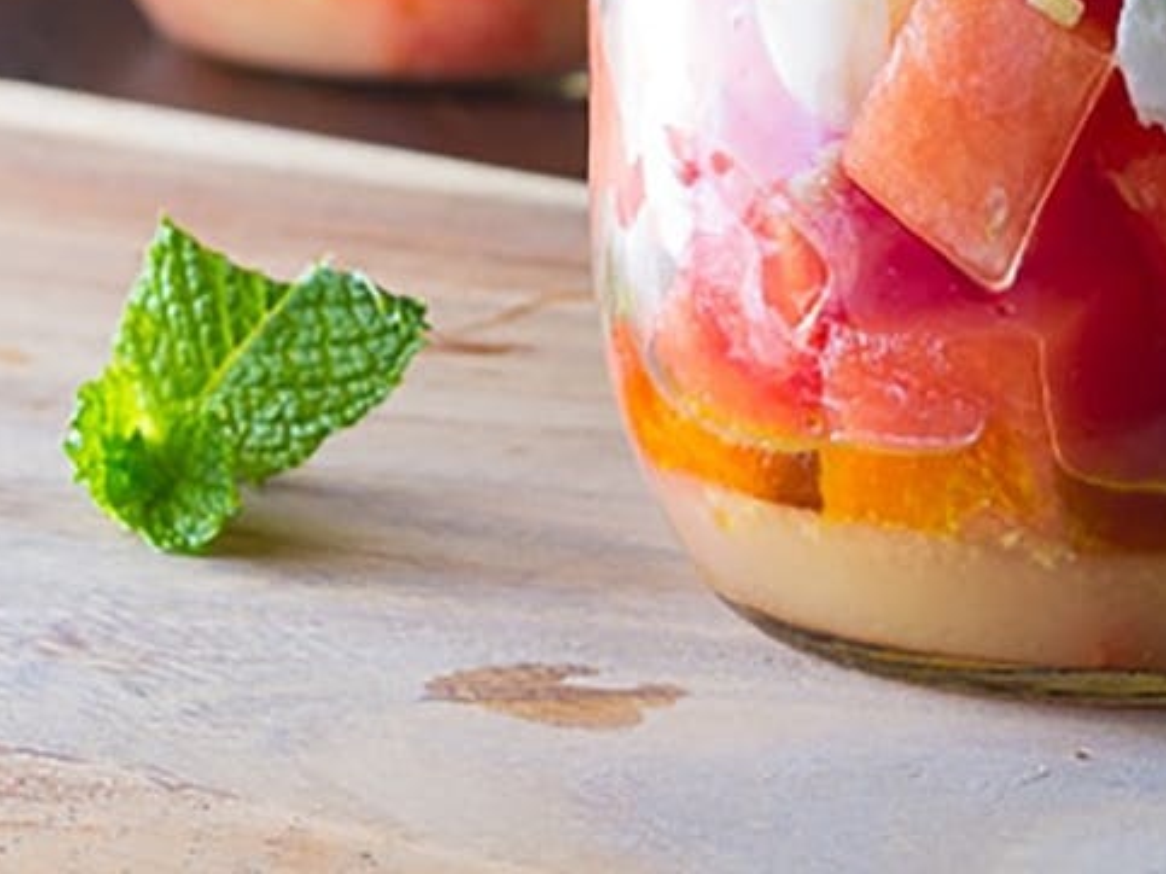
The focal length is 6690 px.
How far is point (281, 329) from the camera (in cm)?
54.6
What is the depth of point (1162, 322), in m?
0.491
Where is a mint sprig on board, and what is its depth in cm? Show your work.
Position in the image: (230, 382)
Edges: (80, 479), (375, 286)
Size in the image = √((375 - 80)² + (479 - 286)²) = 353 px
Physical size ≈ 2.9 cm
Distance from the camera = focal length · physical size / size in the image = 6690 · 2.9 / 353 = 55.0 cm
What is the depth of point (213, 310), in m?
0.544
